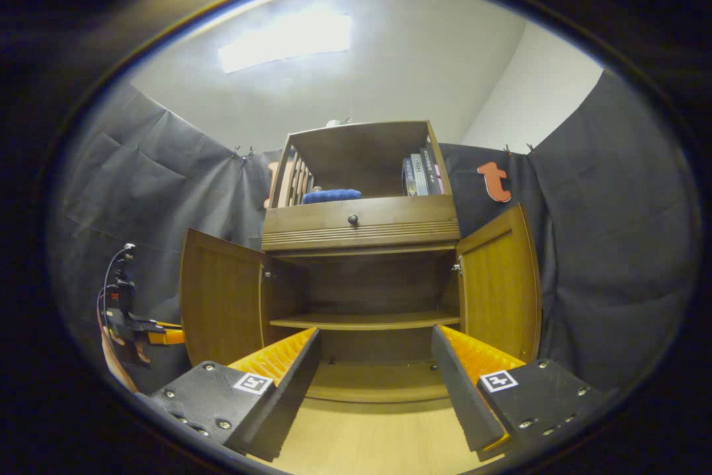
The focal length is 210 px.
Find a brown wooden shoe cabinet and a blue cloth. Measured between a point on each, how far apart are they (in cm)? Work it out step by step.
Brown wooden shoe cabinet: at (362, 224), depth ≈ 55.7 cm
Blue cloth: at (331, 195), depth ≈ 61.9 cm
Gap across the image ≈ 14.7 cm
Depth gap = 61.9 − 55.7 = 6.2 cm
Distance = √(gap across the image² + depth gap²) = √(14.7² + 6.2²) = 16.0 cm
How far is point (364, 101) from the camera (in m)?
1.762
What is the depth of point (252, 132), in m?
1.895
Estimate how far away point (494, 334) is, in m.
0.331
